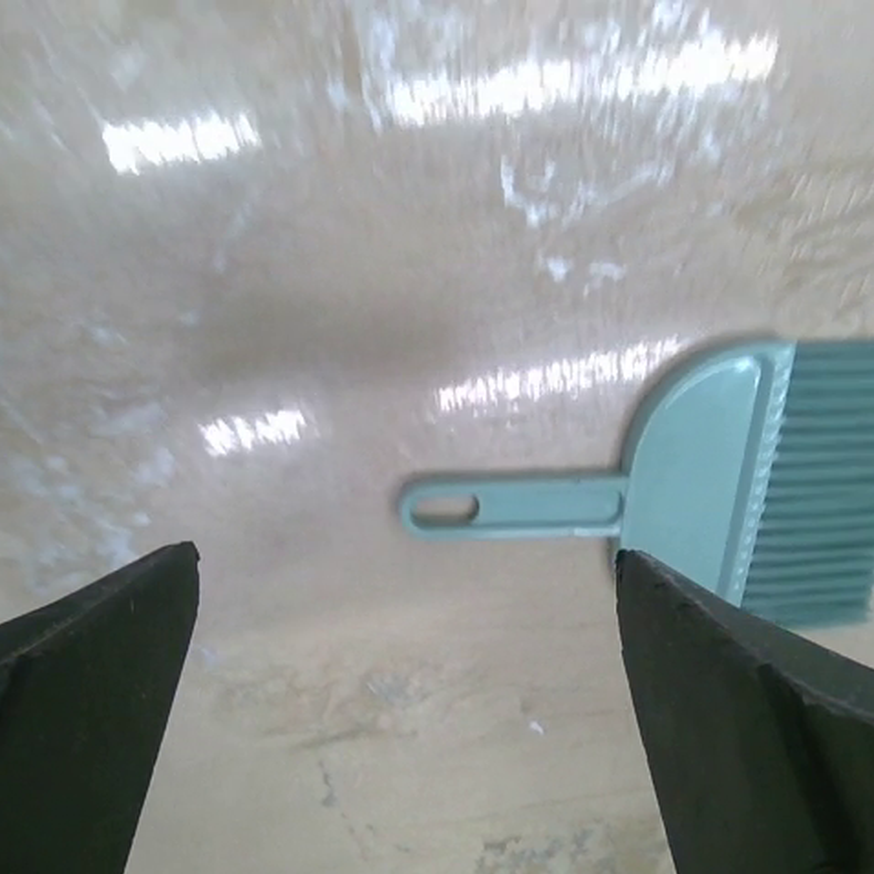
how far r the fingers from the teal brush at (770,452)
The gap is 17.3cm.

